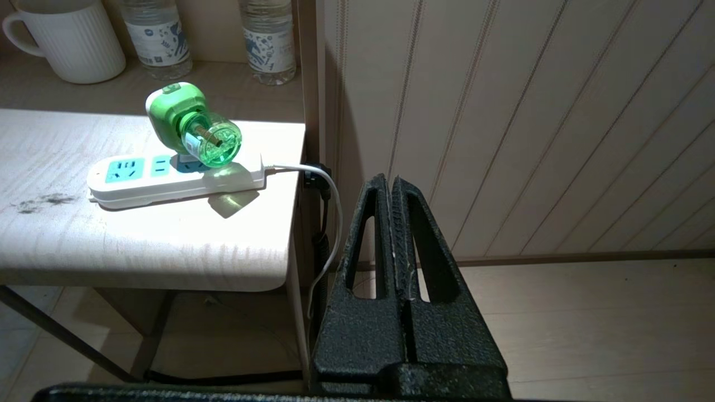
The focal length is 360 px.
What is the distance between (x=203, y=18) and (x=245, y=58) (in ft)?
0.258

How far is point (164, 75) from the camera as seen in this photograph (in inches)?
20.65

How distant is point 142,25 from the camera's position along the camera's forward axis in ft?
1.564

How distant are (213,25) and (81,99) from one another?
0.210m

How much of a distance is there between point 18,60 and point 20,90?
92 mm

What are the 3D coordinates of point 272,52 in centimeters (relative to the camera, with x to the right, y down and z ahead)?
(-12.4, -20.9, 50.3)

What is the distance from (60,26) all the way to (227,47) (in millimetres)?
206

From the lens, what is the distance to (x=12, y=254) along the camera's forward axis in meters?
0.348

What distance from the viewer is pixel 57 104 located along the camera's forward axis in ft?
1.589

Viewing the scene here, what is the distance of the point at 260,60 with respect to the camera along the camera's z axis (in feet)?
1.676

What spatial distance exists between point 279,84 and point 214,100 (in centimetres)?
9.6

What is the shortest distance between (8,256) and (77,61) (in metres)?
0.284

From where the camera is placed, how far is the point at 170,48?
500 mm

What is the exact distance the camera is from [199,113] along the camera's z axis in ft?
1.082

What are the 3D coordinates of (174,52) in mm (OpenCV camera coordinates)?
(-265, -212, 505)

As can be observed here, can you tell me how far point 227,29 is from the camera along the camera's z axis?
0.549 m

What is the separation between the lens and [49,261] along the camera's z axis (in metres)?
0.351

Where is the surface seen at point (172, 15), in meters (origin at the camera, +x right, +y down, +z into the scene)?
(-0.256, -0.253, 0.485)
